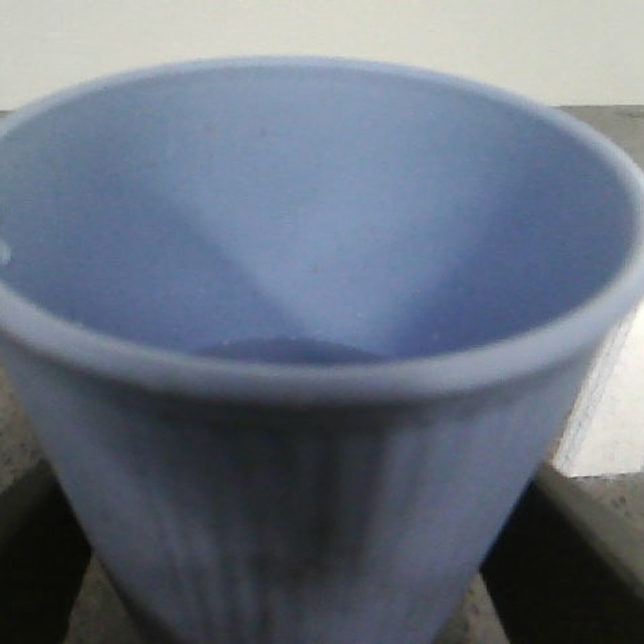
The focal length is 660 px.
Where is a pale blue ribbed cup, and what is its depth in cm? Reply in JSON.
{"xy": [298, 301], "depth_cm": 12.3}
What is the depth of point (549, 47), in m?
0.37
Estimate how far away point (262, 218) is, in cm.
11.5
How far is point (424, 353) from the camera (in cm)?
11.6
